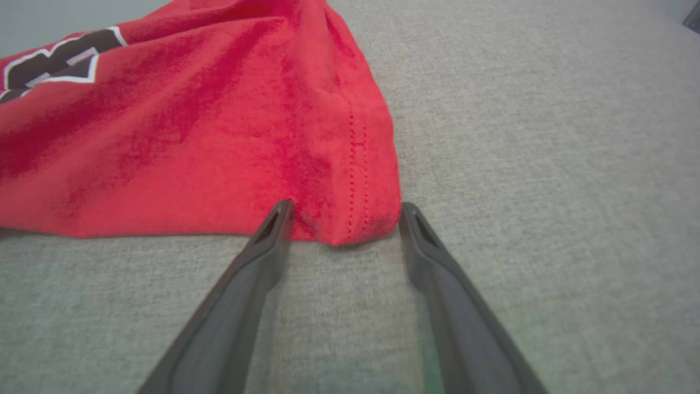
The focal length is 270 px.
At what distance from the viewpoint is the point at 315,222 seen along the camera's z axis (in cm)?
9.7

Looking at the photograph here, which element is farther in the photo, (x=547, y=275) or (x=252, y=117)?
(x=252, y=117)

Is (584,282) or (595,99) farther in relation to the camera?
(595,99)

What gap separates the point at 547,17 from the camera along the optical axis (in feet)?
0.570

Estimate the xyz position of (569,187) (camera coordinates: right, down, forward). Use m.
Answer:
(0.084, -0.003, 0.099)

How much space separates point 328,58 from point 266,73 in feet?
0.115

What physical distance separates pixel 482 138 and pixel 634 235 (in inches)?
2.46

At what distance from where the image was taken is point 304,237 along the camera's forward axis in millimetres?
100

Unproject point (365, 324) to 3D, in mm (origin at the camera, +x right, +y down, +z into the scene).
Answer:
(5, 41, 83)

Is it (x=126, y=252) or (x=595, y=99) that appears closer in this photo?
(x=126, y=252)

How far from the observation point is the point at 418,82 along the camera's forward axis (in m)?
0.141

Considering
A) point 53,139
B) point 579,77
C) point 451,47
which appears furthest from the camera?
point 451,47

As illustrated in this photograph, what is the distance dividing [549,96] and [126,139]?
0.639ft

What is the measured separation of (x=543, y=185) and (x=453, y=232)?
0.041 m

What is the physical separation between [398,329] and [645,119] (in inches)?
5.68

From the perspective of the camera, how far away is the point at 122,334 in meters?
0.085

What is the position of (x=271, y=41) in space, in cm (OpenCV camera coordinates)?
(-3.9, -7.7, 13.4)

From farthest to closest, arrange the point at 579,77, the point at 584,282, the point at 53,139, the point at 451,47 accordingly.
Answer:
1. the point at 451,47
2. the point at 579,77
3. the point at 53,139
4. the point at 584,282

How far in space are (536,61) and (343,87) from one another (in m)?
0.115

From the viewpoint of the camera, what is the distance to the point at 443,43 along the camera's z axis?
161 millimetres

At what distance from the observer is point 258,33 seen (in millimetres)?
134

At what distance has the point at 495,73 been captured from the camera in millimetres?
140

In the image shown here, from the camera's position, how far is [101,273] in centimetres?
9.6
